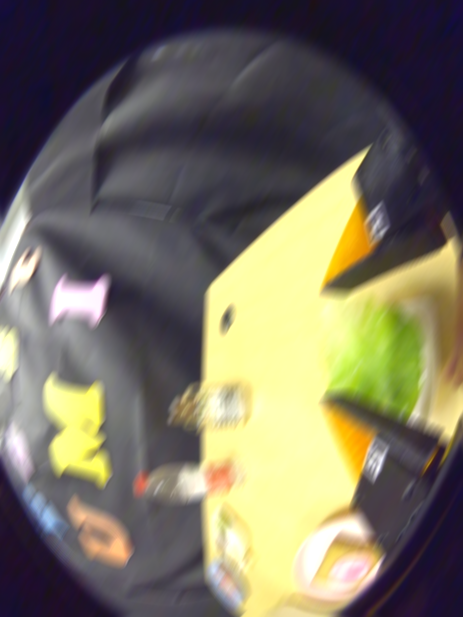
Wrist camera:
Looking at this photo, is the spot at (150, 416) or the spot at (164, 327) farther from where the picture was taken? The spot at (164, 327)
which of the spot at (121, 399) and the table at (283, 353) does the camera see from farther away The spot at (121, 399)
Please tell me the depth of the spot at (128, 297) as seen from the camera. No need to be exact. 67 cm
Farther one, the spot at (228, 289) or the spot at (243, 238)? The spot at (243, 238)
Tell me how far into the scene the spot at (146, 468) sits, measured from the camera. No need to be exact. 48 cm
